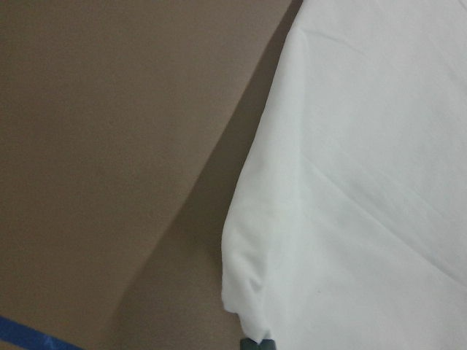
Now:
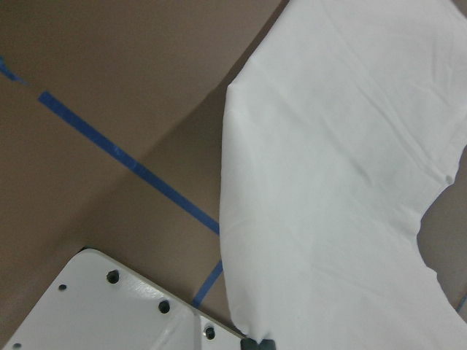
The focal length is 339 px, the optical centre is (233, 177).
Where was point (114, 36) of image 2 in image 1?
[25, 143]
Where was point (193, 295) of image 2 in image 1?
out of view
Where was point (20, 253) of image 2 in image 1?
out of view
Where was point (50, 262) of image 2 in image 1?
out of view
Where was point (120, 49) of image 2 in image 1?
[39, 163]
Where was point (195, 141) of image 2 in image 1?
[188, 288]
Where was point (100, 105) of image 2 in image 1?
[10, 267]
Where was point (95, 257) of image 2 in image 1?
out of view
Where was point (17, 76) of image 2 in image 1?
out of view
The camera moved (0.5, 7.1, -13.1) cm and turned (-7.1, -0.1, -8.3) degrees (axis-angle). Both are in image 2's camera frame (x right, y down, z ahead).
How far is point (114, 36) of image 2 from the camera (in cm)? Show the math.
Match in image 1: (25, 143)
Lens distortion: small
Without the rotation = (25, 143) rotated by (7.1, 0.1, 8.3) degrees = (31, 69)
Shift in x = 31 - 114 = -83 px
Pixels from centre = 31 - 233 = -202 px
Depth = (focal length · move right - pixels from centre · move ahead) / shift = (339 · 0.5 - (-202) · (-13.1)) / (-83) = (169.5 - 2646.2) / (-83) = -2476.7 / (-83) = 29.8 cm
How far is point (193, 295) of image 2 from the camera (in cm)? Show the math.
Match in image 1: out of view, so can't triangulate
Depth ≈ 35.0 cm
